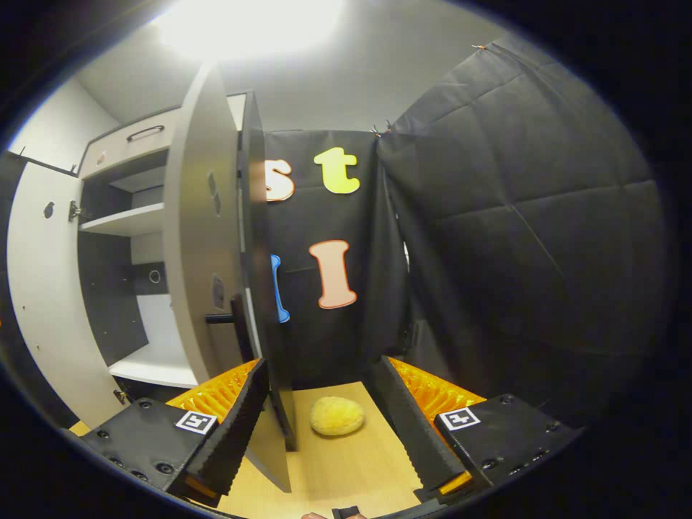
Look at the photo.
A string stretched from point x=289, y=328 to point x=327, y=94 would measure 57.8 inches.
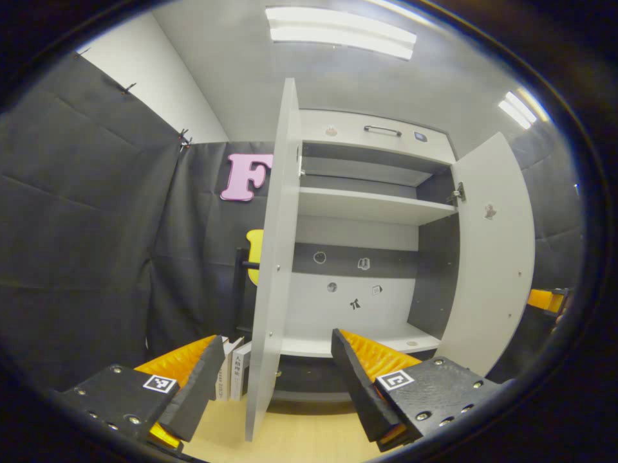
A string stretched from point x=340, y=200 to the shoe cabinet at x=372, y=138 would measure 8.7 inches.
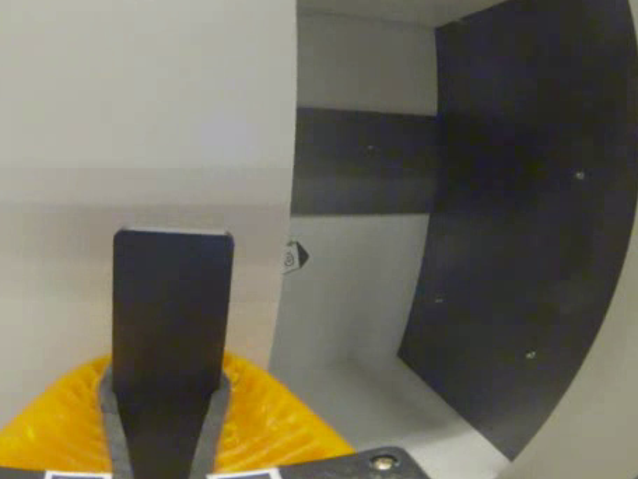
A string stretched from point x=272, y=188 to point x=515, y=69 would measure 11.9 inches.
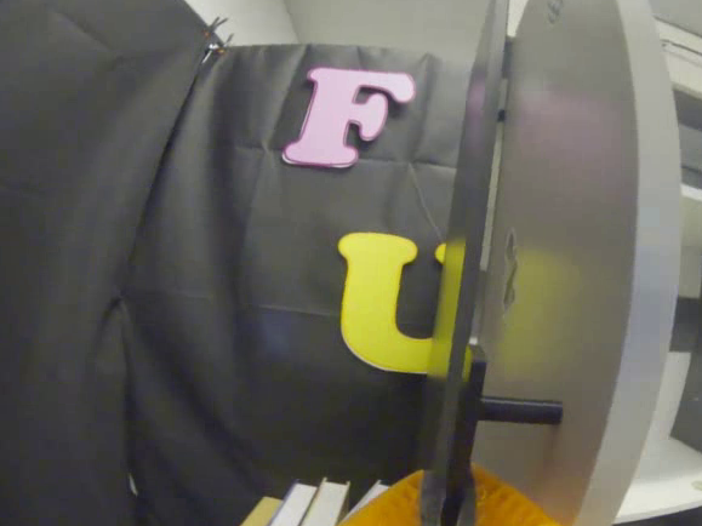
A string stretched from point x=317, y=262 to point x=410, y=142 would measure 13.1 inches.
